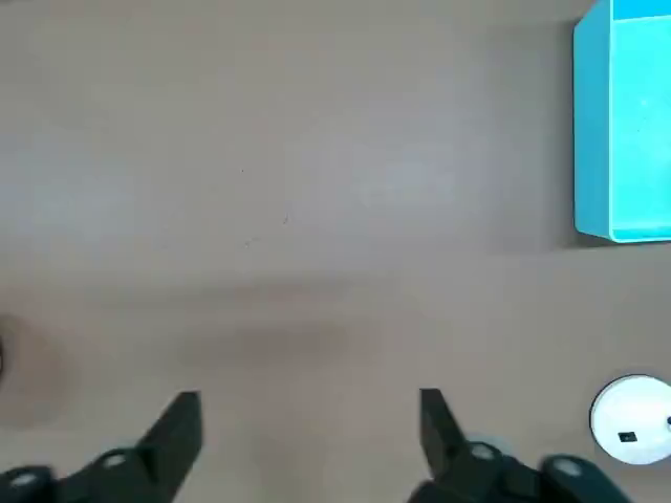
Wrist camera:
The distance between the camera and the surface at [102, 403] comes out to 64.9 cm.
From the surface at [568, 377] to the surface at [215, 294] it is 56.1 cm.
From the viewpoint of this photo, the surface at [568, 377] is 61.9 cm away.
